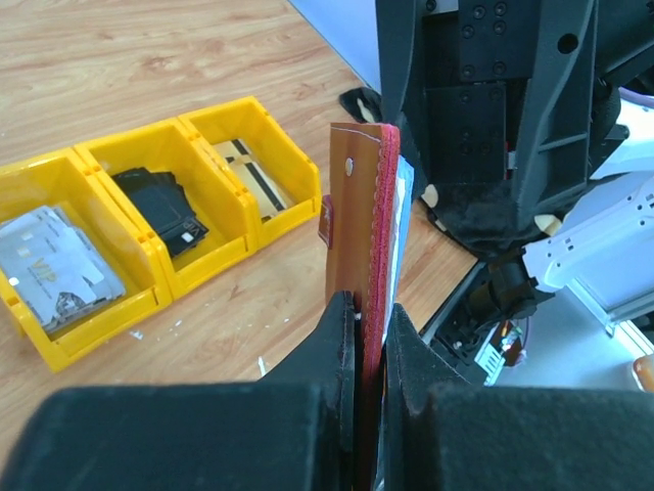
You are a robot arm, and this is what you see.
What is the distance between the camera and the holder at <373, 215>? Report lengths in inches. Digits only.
4.2
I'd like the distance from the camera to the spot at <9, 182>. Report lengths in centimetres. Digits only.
44.2
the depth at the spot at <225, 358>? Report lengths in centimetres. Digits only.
50.4
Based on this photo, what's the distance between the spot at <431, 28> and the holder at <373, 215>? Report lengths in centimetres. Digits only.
15.0
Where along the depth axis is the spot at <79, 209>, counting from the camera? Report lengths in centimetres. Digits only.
50.1
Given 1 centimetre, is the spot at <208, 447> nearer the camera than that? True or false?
false
